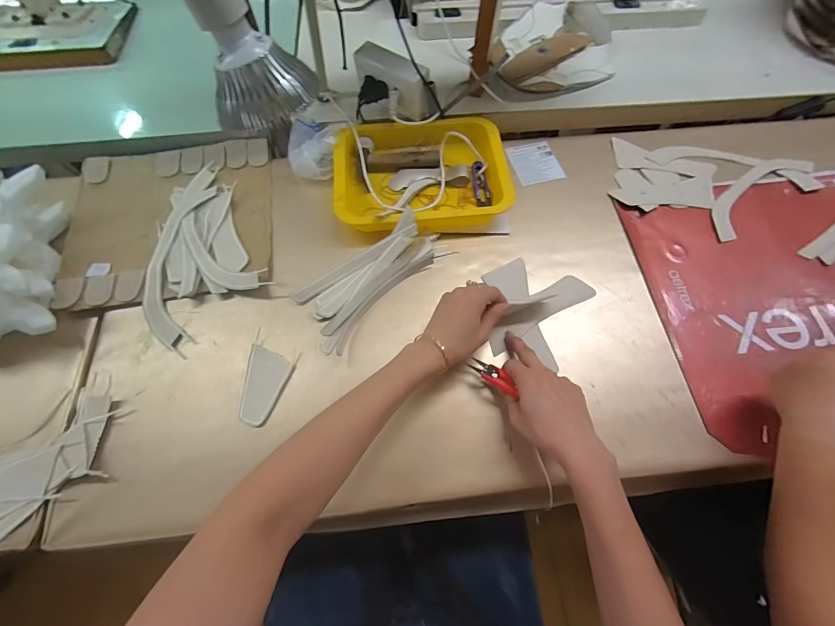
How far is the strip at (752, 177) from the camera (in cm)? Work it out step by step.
Opposite edges: (712, 221), (812, 162)
Actual span ≈ 17.6 cm
Apparent span = sqrt((812 - 712)^2 + (221 - 162)^2) = 116 px
Focal length ≈ 370 px
Distance from the camera = focal length * actual span / apparent span = 370 * 17.6 / 116 = 56.1 cm
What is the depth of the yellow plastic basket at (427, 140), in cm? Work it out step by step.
Opposite edges: (333, 183), (510, 172)
Actual span ≈ 27.0 cm
Apparent span = sqrt((510 - 333)^2 + (183 - 172)^2) = 177 px
Distance from the camera = focal length * actual span / apparent span = 370 * 27.0 / 177 = 56.4 cm
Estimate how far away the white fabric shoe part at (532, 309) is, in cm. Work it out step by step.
Opposite edges: (484, 274), (577, 304)
Actual span ≈ 12.6 cm
Apparent span = sqrt((577 - 484)^2 + (304 - 274)^2) = 98 px
Distance from the camera = focal length * actual span / apparent span = 370 * 12.6 / 98 = 47.6 cm
